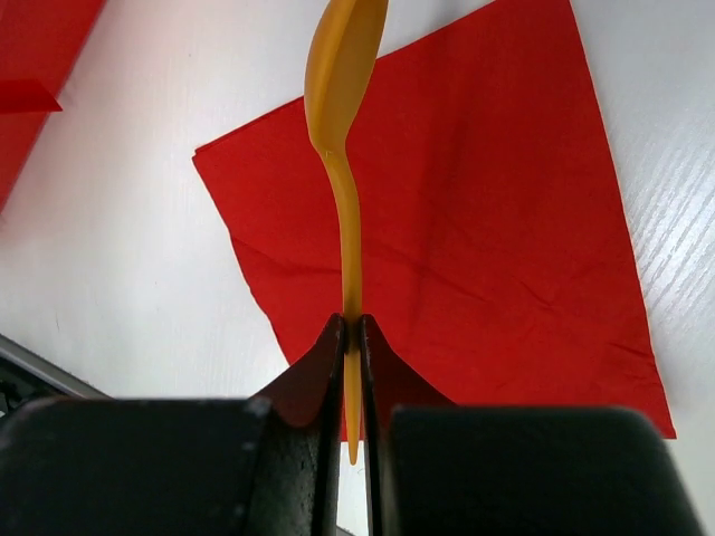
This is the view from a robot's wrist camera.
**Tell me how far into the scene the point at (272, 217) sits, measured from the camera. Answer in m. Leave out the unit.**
0.248

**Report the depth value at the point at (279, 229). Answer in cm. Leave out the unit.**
24.9

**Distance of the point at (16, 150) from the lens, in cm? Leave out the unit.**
29.5

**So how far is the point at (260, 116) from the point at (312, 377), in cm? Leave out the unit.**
17.8

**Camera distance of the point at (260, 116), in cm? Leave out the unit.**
22.8

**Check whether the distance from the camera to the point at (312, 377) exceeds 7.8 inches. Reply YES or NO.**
NO

